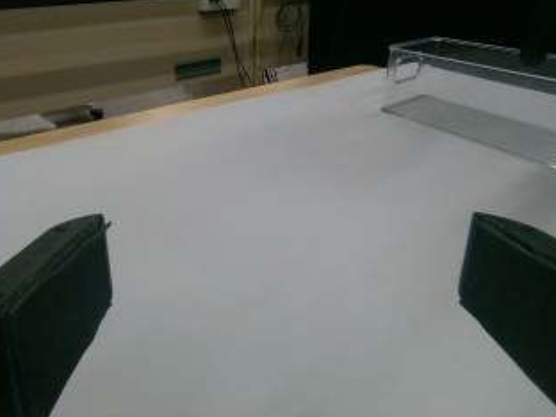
Prompt: Which has more distance from the camera: pixel x=252, y=298 or pixel x=314, y=166?
Response: pixel x=314, y=166

Prompt: Depth to pixel x=328, y=50, please. [inches]
Response: 60.1

Prompt: Could you estimate how far pixel x=408, y=286 is from the camera? [inches]
Response: 9.1

Prompt: Distance, pixel x=408, y=286 to pixel x=252, y=298? [inches]
Response: 3.6

Prompt: Camera distance of pixel x=2, y=228? [inches]
Response: 10.1

Prompt: How far from the camera would you say pixel x=344, y=398 is? [inches]
Response: 6.7

